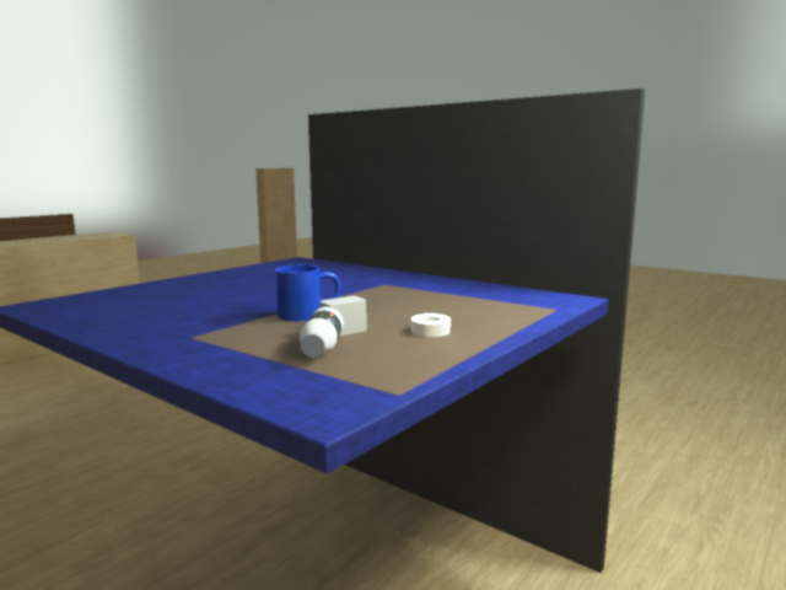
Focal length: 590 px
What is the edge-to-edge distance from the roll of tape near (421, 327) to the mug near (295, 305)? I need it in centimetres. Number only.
15.4
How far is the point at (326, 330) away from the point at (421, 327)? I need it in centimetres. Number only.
16.0
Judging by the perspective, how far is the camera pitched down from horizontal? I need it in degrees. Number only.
13
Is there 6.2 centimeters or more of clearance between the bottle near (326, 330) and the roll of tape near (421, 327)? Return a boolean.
True
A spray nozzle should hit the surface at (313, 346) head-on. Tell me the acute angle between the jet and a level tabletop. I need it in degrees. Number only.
0
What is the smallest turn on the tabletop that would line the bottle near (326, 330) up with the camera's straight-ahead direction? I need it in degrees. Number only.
3
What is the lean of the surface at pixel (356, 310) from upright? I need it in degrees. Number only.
0
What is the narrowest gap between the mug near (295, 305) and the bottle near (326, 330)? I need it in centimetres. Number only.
10.0
